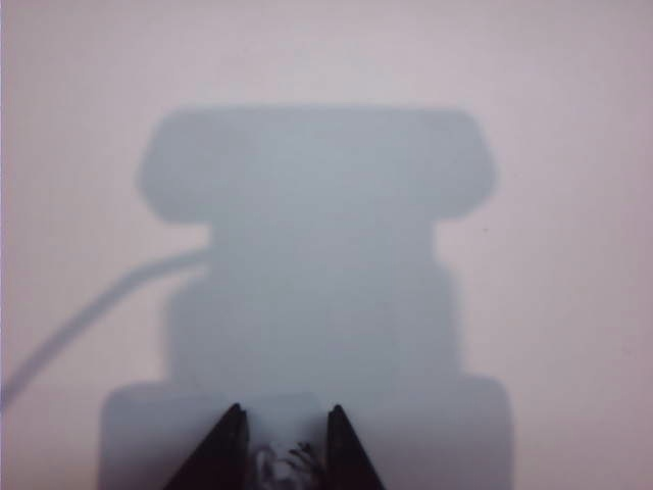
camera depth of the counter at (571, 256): 117 mm
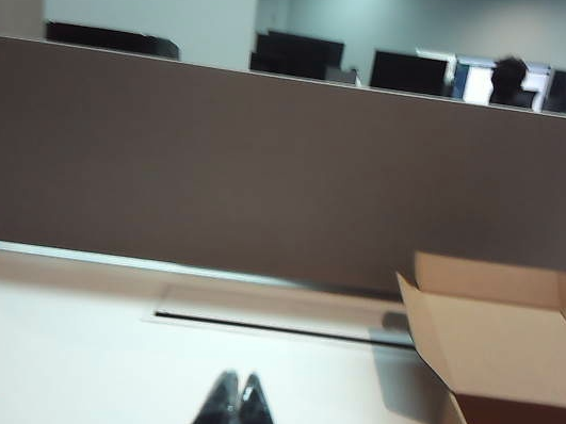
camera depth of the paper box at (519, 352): 595 mm
